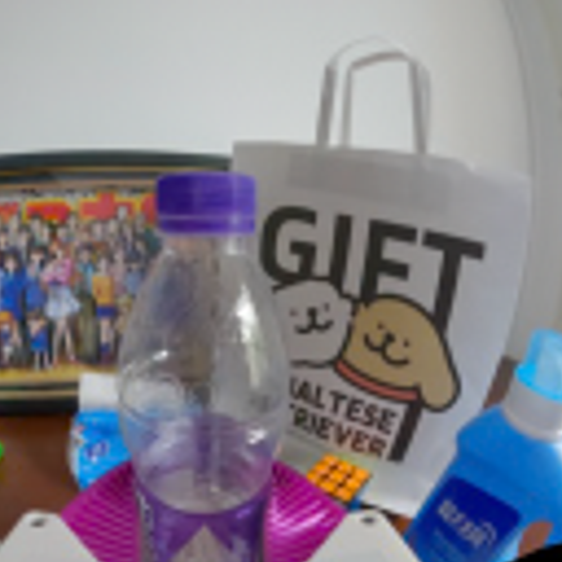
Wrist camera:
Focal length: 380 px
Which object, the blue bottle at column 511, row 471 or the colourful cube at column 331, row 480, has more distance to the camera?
The colourful cube.
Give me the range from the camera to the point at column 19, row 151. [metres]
0.418 metres.
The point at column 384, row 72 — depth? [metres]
0.669 metres.
